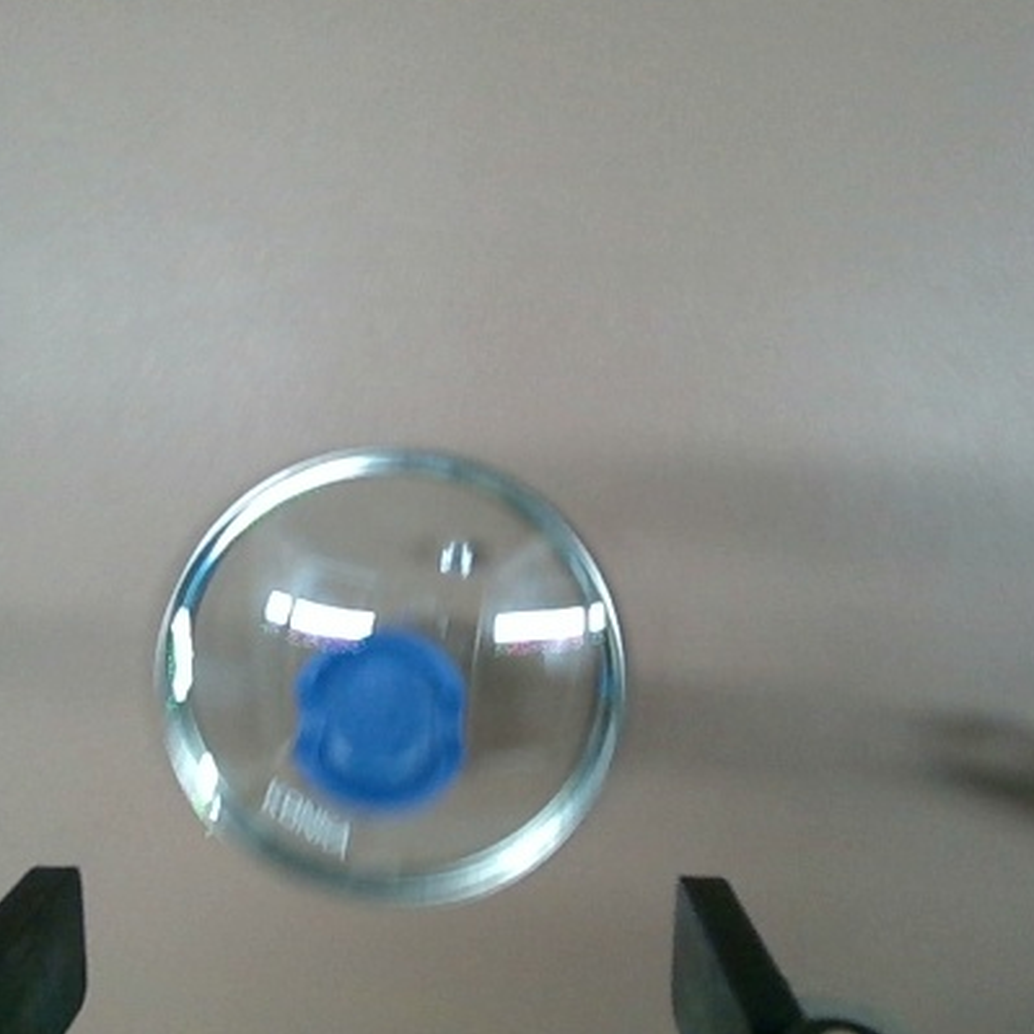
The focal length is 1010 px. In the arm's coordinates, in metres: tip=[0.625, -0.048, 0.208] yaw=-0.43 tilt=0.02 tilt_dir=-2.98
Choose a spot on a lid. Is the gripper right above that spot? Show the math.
Lid: at (392, 659)
Where the gripper would land: (418, 699)
Error right in the picture ≈ -0.008 m
Error up in the picture ≈ 0.013 m
Picture right, in the arm's axes = (cos(yaw), sin(yaw)) = (cos(-0.43), sin(-0.43)) = (0.909, -0.417)
Picture up, in the arm's axes = (-sin(yaw), cos(yaw)) = (0.417, 0.909)
Move = error right × picture right + error up × picture up = -0.008 × (0.909, -0.417) + 0.013 × (0.417, 0.909) = (-0.002, 0.015) m
New position = tip + move = (0.625, -0.048) + (-0.002, 0.015) = (0.623, -0.033) m
Length of the move = √((-0.002)² + 0.015²) = 0.015 m
Lined up (within 0.02 m)? 0.015 < 0.02, so yes
